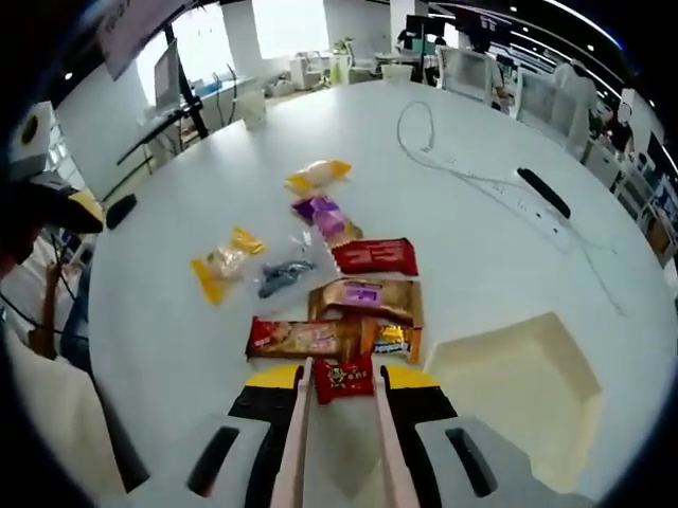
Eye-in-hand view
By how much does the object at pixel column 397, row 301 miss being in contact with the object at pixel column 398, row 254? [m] 0.010
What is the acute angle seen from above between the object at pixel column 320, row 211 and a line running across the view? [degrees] 54
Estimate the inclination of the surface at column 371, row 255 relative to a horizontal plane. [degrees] 5
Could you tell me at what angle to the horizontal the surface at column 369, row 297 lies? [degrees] 5
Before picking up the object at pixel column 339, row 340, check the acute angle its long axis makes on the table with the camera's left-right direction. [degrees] 1
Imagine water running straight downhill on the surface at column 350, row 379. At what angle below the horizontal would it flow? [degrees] 6
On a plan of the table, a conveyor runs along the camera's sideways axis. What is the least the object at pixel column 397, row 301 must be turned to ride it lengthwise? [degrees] 5
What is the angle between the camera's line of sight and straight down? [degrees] 36
